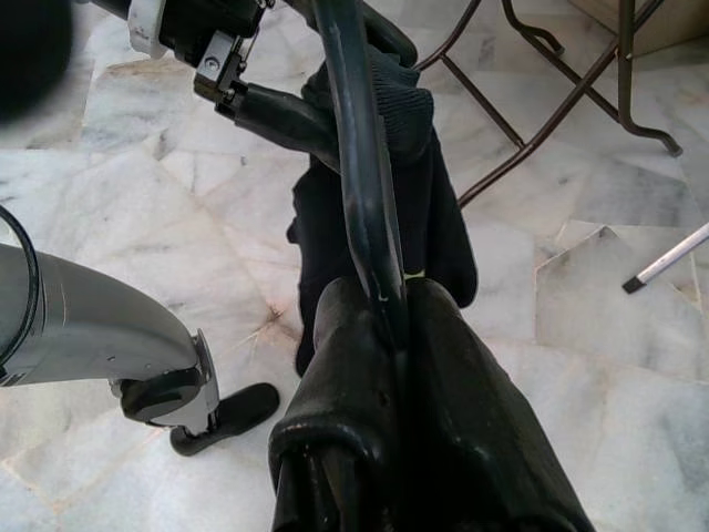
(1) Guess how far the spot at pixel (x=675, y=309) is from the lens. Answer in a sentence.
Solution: The photo places the spot at pixel (x=675, y=309) at a depth of 86.5cm.
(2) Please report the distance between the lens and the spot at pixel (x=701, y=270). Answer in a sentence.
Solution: The scene depth at the spot at pixel (x=701, y=270) is 90.4cm.
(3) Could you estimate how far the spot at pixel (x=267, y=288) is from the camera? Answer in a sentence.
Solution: In this image, the depth of the spot at pixel (x=267, y=288) is roughly 92.3cm.
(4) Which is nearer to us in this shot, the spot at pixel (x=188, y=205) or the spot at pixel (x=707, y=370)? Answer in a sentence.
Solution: The nearer to the camera, of the spot at pixel (x=188, y=205) and the spot at pixel (x=707, y=370), is the spot at pixel (x=707, y=370).
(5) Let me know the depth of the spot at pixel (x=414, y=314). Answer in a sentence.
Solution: The distance between the lens and the spot at pixel (x=414, y=314) is 7.7cm.
